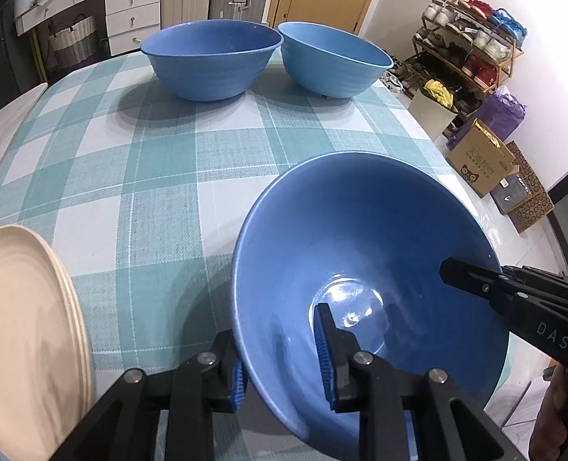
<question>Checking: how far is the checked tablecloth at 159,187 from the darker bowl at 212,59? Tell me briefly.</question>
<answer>Around 12.6 centimeters, point to point.</answer>
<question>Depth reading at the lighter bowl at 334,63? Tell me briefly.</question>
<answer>Roughly 23.2 centimeters.</answer>
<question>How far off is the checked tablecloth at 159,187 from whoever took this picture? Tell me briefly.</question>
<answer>I'd say 19.9 centimeters.</answer>
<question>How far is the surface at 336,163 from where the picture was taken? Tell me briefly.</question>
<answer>Close to 13.6 centimeters.</answer>
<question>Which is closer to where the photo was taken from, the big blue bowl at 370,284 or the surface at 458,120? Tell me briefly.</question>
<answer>The big blue bowl at 370,284 sits closer.</answer>
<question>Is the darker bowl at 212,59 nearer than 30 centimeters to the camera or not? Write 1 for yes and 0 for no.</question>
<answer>1</answer>
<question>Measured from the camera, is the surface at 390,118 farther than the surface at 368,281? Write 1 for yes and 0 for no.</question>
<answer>1</answer>
